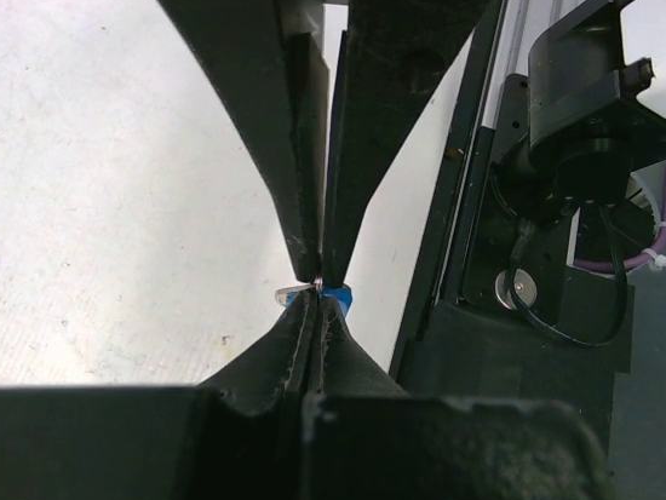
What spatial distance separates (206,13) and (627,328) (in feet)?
1.176

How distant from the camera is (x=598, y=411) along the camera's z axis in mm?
312

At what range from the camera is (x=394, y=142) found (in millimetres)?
95

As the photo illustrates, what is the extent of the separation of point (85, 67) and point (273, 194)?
0.323 meters

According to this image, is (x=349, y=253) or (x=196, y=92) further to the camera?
(x=196, y=92)

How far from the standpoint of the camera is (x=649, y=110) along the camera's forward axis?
21.0cm

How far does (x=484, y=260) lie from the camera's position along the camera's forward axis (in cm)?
33.0

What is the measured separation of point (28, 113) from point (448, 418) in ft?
1.305

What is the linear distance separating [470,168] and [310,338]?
0.942ft

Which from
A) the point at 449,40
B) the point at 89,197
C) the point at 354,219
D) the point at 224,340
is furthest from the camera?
the point at 89,197

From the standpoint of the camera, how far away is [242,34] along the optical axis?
0.076 m

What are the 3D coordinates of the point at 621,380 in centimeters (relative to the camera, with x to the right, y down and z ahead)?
(19.8, 9.0, 32.2)

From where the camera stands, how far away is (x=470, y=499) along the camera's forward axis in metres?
0.029

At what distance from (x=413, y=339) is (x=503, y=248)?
91 mm

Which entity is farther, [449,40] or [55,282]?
[55,282]

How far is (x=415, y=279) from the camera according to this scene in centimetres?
33.1

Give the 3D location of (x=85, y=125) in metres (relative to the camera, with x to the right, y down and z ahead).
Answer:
(-0.178, -0.090, 0.341)

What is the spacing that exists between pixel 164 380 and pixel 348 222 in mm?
225

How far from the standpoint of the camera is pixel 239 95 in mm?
87

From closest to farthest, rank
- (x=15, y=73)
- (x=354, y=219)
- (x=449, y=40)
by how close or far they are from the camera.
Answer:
1. (x=449, y=40)
2. (x=354, y=219)
3. (x=15, y=73)

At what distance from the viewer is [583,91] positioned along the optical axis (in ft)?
0.728

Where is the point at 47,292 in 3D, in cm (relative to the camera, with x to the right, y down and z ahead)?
(-18.3, 2.7, 30.3)

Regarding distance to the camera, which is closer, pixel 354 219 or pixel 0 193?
pixel 354 219
